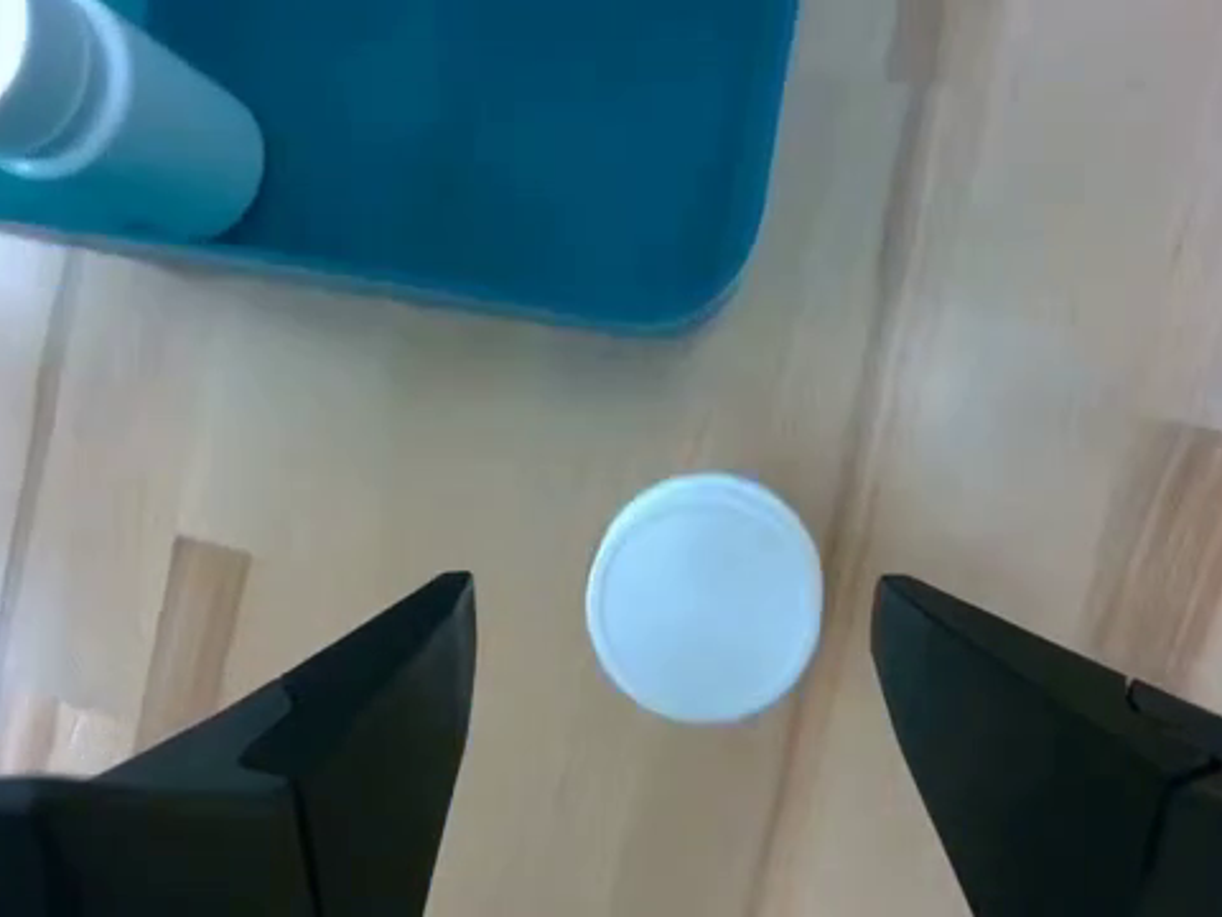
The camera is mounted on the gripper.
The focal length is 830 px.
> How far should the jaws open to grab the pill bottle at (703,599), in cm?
3.6cm
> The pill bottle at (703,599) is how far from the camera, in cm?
12.6cm
